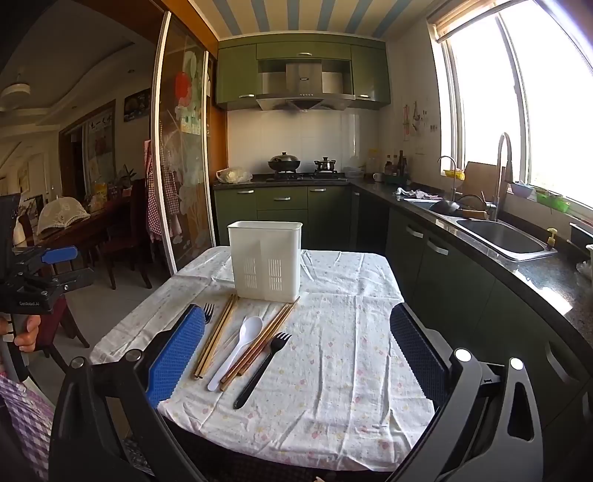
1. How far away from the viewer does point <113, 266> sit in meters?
Approximately 2.14 m.
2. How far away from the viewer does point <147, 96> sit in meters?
Approximately 2.05 m.
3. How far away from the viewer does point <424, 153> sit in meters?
Approximately 1.57 m.
